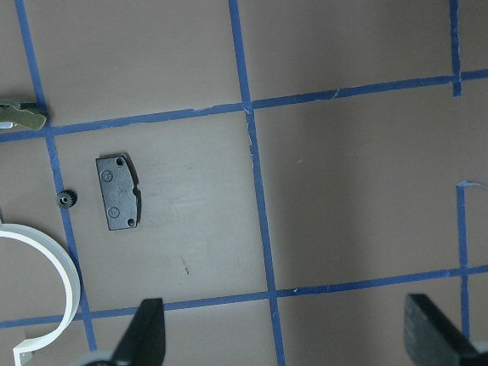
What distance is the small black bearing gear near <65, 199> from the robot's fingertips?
About 39.1 cm
